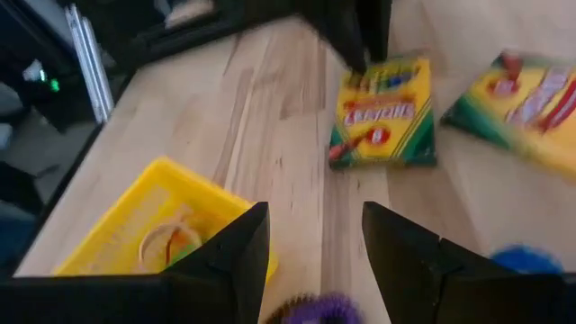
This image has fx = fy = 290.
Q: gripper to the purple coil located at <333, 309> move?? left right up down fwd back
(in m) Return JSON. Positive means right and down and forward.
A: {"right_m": 0.010, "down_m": 0.066, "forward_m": 0.017}
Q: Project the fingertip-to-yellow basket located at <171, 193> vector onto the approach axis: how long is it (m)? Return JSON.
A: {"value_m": 0.098}
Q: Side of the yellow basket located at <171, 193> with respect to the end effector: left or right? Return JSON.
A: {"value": "left"}
